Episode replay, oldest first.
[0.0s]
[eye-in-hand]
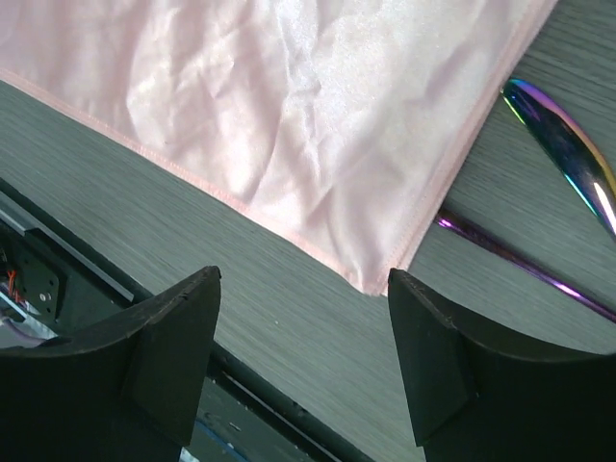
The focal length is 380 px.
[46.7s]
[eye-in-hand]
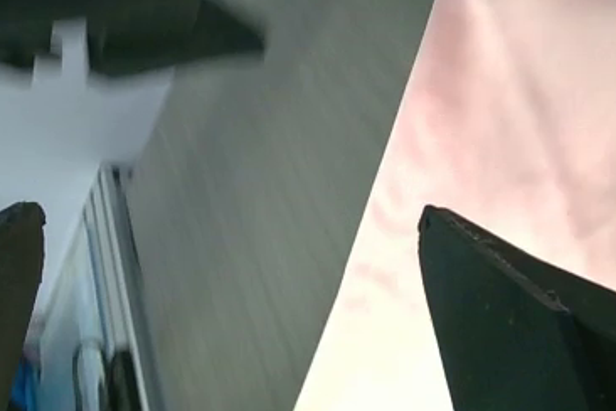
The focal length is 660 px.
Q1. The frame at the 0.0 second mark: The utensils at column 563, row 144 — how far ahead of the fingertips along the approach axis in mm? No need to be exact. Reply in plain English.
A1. Around 63 mm forward.

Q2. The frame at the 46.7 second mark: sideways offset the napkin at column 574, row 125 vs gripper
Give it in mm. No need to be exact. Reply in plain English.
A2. My estimate is 115 mm right.

